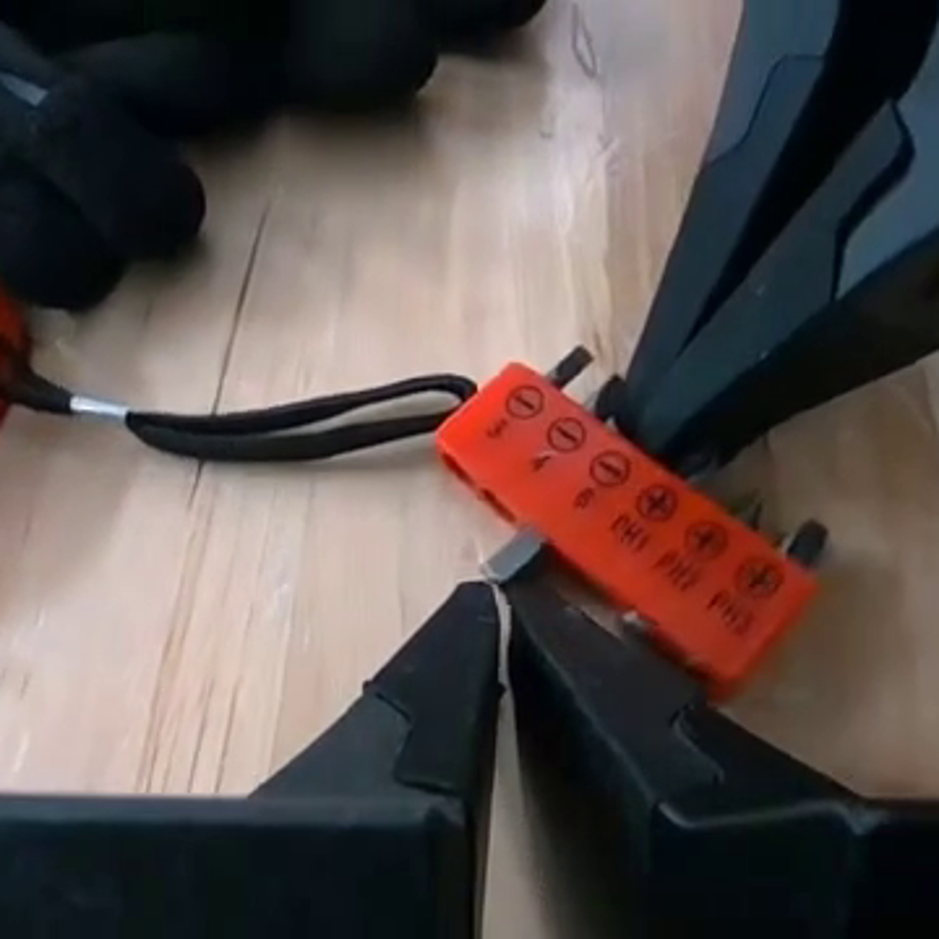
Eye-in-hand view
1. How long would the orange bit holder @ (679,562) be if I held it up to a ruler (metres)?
0.047 metres.
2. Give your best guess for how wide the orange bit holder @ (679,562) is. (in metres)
0.017 metres.
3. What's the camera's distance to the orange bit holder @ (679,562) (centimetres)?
10.0 centimetres.
